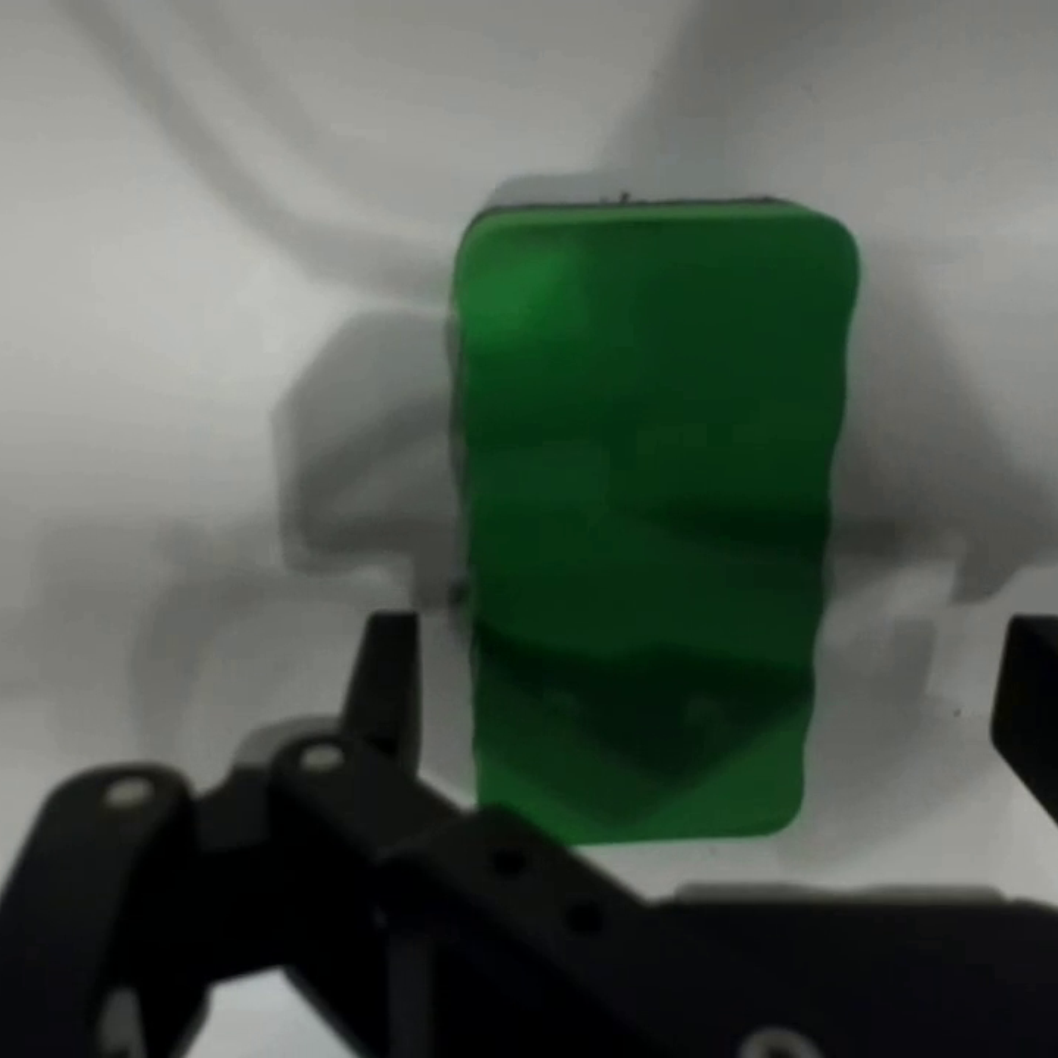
The breadth of the green duster is about five centimetres.
The range from the camera to the green duster is sixteen centimetres.
